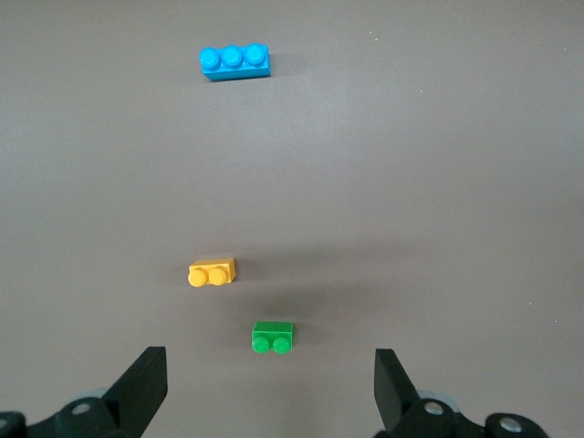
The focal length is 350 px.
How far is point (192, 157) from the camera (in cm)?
55.3
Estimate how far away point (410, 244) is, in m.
0.563
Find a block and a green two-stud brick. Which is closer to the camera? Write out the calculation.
Block: at (246, 61), depth ≈ 49.5 cm
Green two-stud brick: at (272, 335), depth ≈ 54.9 cm
Compare the depths: 49.5 < 54.9
Answer: block
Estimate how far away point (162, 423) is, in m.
0.628
